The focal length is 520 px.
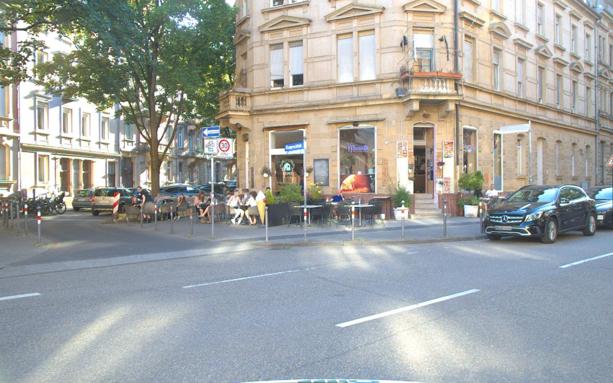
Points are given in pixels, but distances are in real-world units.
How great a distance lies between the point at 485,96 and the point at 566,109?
36.4 ft

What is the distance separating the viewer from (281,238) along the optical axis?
51.3 feet

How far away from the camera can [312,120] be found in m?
23.1

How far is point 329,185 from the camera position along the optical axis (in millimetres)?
22747

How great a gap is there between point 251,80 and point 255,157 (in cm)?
357

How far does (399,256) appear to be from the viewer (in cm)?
1163

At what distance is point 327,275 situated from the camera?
9074 mm

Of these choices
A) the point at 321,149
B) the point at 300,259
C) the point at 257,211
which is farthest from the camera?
the point at 321,149

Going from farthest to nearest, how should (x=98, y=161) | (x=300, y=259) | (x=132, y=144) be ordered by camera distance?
(x=132, y=144) → (x=98, y=161) → (x=300, y=259)

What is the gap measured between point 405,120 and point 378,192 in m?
3.07

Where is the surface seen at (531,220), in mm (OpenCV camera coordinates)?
(5778, 809, 13554)

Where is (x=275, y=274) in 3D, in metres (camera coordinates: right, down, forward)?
(-0.66, 1.49, 9.37)

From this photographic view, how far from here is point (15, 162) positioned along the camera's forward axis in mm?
31758

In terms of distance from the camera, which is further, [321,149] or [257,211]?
[321,149]

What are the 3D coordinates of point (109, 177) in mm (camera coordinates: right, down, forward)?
(-16674, -824, 42614)

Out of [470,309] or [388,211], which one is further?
[388,211]

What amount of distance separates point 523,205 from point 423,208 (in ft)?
24.4

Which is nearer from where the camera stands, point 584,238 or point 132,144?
point 584,238

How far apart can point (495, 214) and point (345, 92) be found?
10.1 m

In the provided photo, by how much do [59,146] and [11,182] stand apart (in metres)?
5.62

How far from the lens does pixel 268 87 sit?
947 inches

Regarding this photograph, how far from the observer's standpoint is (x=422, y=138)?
1061 inches

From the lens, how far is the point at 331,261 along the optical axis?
1092 cm
